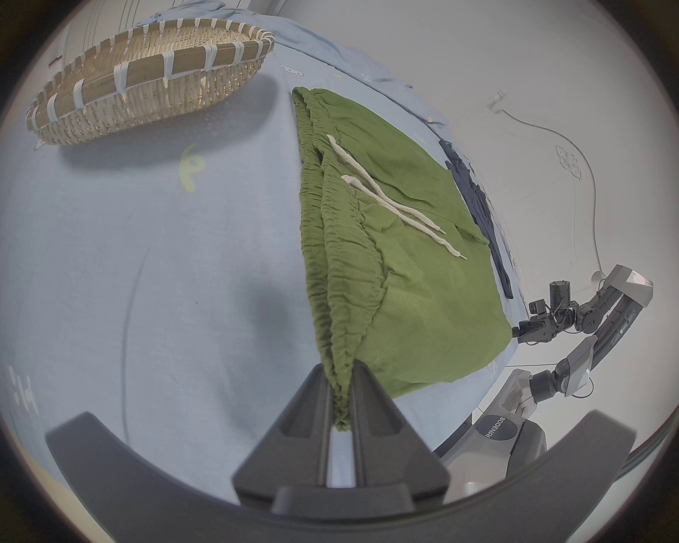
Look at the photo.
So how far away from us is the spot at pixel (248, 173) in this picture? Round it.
Looks like 0.13 m.
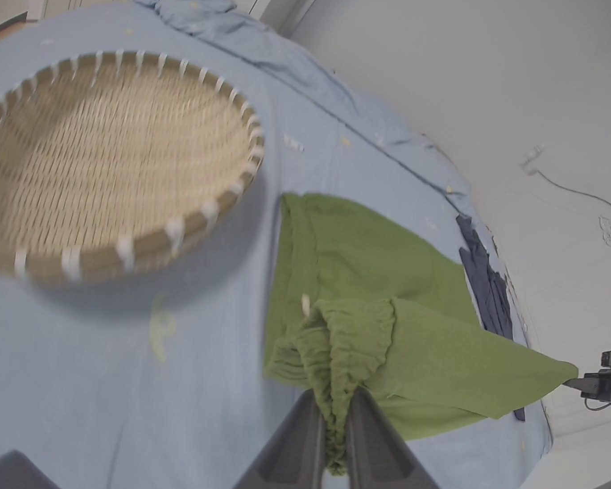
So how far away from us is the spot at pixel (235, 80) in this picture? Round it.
Looks like 0.42 m.
